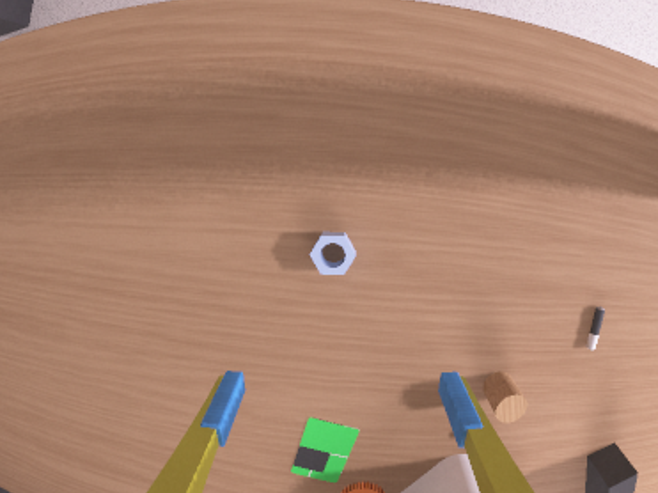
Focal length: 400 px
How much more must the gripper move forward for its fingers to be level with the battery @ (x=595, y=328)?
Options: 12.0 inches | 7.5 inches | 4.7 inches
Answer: 7.5 inches
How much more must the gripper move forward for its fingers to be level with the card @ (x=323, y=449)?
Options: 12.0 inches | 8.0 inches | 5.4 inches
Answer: 8.0 inches
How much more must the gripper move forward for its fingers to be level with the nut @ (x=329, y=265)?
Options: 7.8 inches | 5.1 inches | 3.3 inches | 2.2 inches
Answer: 7.8 inches
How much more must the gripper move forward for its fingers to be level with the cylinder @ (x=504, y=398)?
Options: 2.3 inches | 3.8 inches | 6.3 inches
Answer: 6.3 inches
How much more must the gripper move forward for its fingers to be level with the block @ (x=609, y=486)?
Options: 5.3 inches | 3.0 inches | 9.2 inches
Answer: 5.3 inches
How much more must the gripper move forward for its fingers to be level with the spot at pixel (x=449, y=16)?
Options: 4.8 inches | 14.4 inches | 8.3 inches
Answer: 8.3 inches
